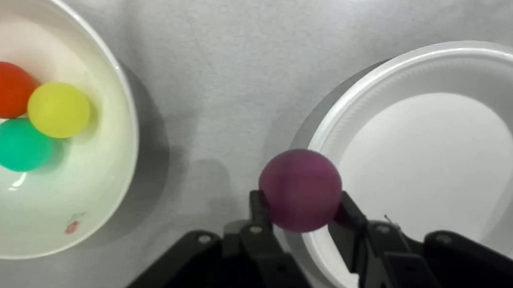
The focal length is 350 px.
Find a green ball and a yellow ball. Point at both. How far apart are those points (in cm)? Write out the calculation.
Green ball: pixel (21, 144), depth ~ 24.7 cm
Yellow ball: pixel (58, 109), depth ~ 24.5 cm
Offset in the image plane ~ 3.6 cm
Depth offset = 24.7 - 24.5 = 0.2 cm
Distance = sqrt(offset in the image plane**2 + depth offset**2) = sqrt(3.6**2 + 0.2**2) = 3.6 cm
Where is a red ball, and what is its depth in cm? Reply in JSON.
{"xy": [2, 90], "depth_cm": 23.5}
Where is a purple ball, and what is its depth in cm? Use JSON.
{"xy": [301, 189], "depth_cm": 15.9}
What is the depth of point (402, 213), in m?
0.31
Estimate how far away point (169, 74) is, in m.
0.28
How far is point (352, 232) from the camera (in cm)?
13.6
